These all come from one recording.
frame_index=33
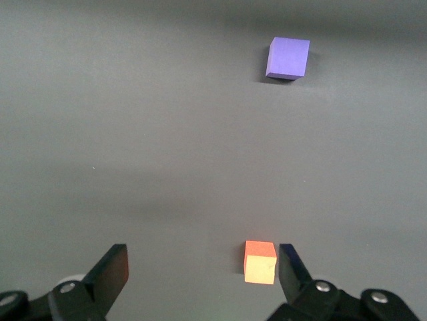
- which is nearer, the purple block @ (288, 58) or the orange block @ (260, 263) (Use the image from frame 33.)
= purple block
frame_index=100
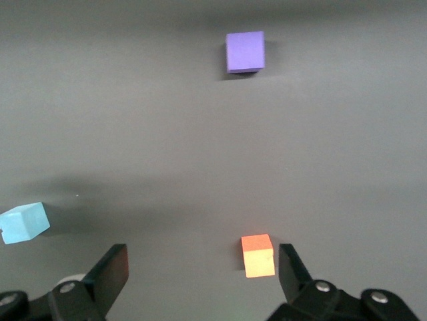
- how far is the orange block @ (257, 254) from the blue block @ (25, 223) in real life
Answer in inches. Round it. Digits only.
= 19
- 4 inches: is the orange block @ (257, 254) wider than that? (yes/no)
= no
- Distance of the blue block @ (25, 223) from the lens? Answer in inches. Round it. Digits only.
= 21
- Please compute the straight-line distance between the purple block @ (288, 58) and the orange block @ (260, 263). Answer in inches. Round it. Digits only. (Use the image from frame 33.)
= 16
